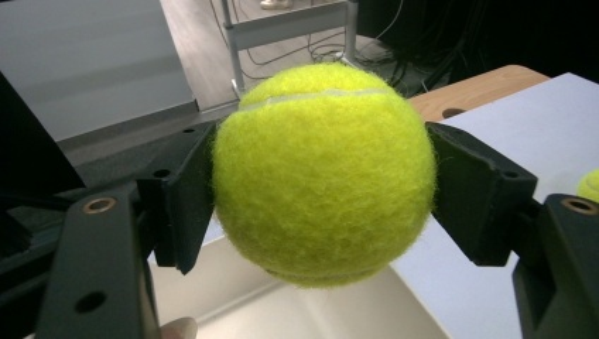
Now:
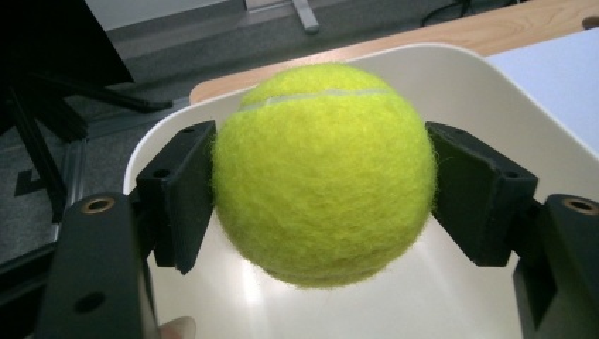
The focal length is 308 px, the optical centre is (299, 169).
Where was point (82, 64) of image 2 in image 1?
[31, 175]
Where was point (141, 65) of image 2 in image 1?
[96, 169]
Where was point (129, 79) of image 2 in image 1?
[80, 185]
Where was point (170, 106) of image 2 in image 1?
hidden
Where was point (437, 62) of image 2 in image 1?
hidden
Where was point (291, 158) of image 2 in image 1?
moved
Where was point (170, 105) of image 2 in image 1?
hidden
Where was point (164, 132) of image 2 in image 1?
hidden
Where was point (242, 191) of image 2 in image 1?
moved
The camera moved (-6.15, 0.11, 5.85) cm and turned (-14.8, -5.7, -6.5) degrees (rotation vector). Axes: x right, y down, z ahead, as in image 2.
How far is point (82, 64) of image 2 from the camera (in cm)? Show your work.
In image 1: (31, 175)
Lens distortion: small
Without the rotation = (31, 175) rotated by (14.8, 5.7, 6.5) degrees = (77, 69)
Disparity in x = 77 − 82 = -5 px, too small to triangulate
Depth ≈ 105.3 cm
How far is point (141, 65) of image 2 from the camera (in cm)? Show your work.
In image 1: (96, 169)
Lens distortion: small
Without the rotation = (96, 169) rotated by (14.8, 5.7, 6.5) degrees = (136, 69)
Disparity in x = 136 − 141 = -5 px, too small to triangulate
Depth ≈ 144.4 cm
